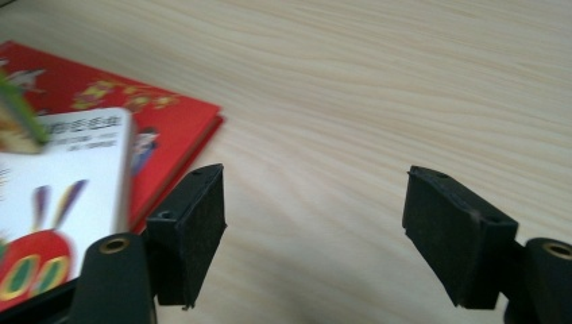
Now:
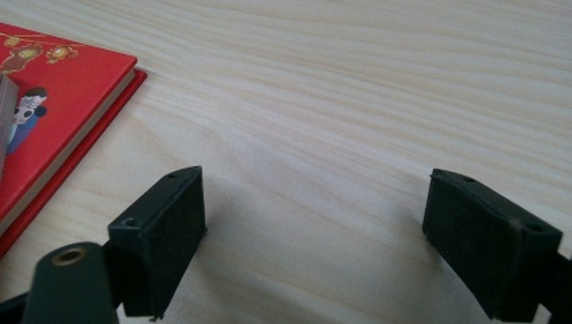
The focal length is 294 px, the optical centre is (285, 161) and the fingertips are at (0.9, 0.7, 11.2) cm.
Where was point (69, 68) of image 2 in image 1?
[172, 112]
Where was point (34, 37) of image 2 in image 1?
[146, 88]
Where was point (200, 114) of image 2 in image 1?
[267, 153]
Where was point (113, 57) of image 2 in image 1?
[203, 105]
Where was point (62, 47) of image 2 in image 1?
[167, 96]
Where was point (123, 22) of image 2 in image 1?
[205, 76]
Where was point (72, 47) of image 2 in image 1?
[174, 97]
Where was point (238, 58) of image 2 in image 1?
[296, 110]
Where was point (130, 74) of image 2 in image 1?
[215, 119]
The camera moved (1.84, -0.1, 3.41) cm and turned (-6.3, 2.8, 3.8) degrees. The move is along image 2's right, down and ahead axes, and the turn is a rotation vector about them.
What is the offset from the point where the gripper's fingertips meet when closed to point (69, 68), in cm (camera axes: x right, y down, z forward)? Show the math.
In image 1: (172, 112)
Lens distortion: small
Without the rotation = (172, 112) rotated by (6.3, -2.8, -3.8) degrees = (148, 85)
Parallax in x = 148 - 69 = 79 px
Pixels from centre = 148 - 285 = -137 px
Depth = (focal length * move right - pixels from centre * move ahead) / parallax = (294 * 1.84 - (-137) * 3.41) / 79 = (540.96 - (-467.17)) / 79 = 1008.13 / 79 = 12.8 cm
Right of the camera = (x - centre x) * depth / focal length = (69 - 285) * 12.8 / 294 = -9.4 cm
Down from the camera = (y - centre y) * depth / focal length = (68 - 161) * 12.8 / 294 = -4.0 cm
Offset = (right, down, depth) - fingertips = (-9.4, -4.0, 12.8) - (0.9, 0.7, 11.2) = (-10.3, -4.7, 1.6) cm
Between the fingers? no
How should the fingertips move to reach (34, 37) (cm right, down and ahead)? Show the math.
In image 1: (146, 88)
Lens distortion: small
Without the rotation = (146, 88) rotated by (6.3, -2.8, -3.8) degrees = (117, 61)
Parallax in x = 117 - 34 = 83 px
Pixels from centre = 117 - 285 = -168 px
Depth = (focal length * move right - pixels from centre * move ahead) / parallax = (294 * 1.84 - (-168) * 3.41) / 83 = (540.96 - (-572.88)) / 83 = 1113.84 / 83 = 13.4 cm
Right of the camera = (x - centre x) * depth / focal length = (34 - 285) * 13.4 / 294 = -11.4 cm
Down from the camera = (y - centre y) * depth / focal length = (37 - 161) * 13.4 / 294 = -5.7 cm
Offset = (right, down, depth) - fingertips = (-11.4, -5.7, 13.4) - (0.9, 0.7, 11.2) = (-12.3, -6.4, 2.2) cm
Between the fingers? no
